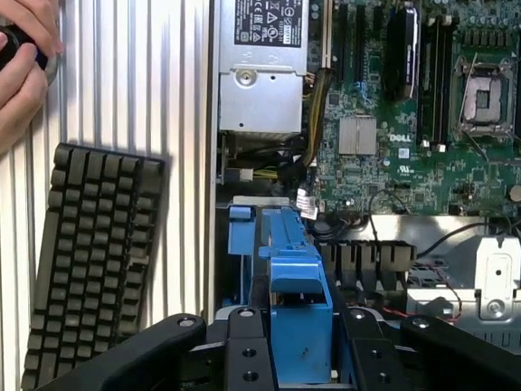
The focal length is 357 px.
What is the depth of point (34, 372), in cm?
41.1
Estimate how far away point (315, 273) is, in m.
0.121
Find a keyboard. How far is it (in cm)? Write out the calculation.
Pixel: (89, 265)
Endpoints: (39, 266), (146, 282)
Size in pixels = √((146 − 39)² + (282 − 266)²) = 108 px
Actual size ≈ 12.0 cm
Depth = focal length × actual size / size in pixels = 357 × 12.0 / 108 = 39.7 cm
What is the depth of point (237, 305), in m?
0.320
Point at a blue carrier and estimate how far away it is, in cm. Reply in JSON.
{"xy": [298, 305], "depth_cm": 11.5}
